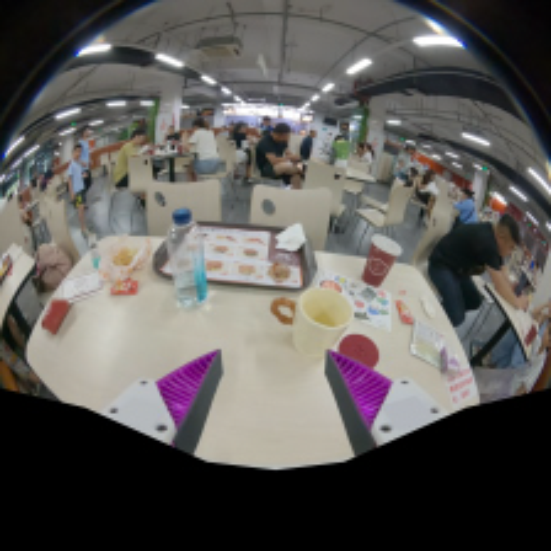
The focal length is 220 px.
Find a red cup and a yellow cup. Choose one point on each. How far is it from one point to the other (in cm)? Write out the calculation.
Red cup: pixel (382, 254), depth ≈ 48.1 cm
Yellow cup: pixel (330, 311), depth ≈ 37.8 cm
Offset in the image plane ≈ 19.8 cm
Depth offset = 48.1 - 37.8 = 10.3 cm
Straight-line distance = √(offset in the image plane² + depth offset²) = √(19.8² + 10.3²) = 22.3 cm
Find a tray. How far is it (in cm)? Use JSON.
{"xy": [306, 259], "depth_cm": 56.2}
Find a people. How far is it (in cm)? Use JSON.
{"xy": [274, 161], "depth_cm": 227.0}
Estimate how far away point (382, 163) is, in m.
5.348
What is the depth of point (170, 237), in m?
0.314
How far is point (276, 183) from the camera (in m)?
2.549
